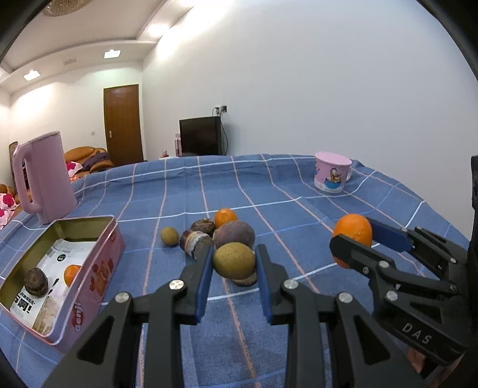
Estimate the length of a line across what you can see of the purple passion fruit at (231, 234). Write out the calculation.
Actual size ≈ 4.8 cm
Edge pixels: (213, 234), (254, 234)
Apparent size = 254 − 213 = 41 px
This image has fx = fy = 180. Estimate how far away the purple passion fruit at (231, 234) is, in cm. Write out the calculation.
Distance from the camera = focal length × actual size / apparent size = 180 × 4.8 / 41 = 21.1 cm
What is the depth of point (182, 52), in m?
1.827
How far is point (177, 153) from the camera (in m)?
2.395
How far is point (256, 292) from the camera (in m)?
0.172
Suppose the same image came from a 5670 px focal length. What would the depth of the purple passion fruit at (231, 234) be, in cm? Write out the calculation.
Distance from the camera = focal length × actual size / apparent size = 5670 × 4.8 / 41 = 663.8 cm
